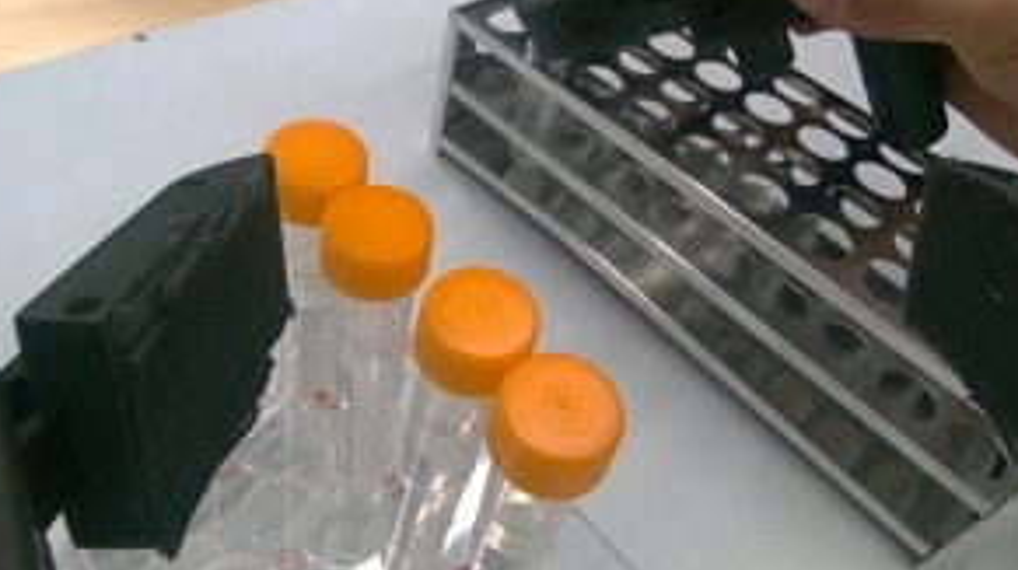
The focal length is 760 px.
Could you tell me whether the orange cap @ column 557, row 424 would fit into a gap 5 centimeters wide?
yep

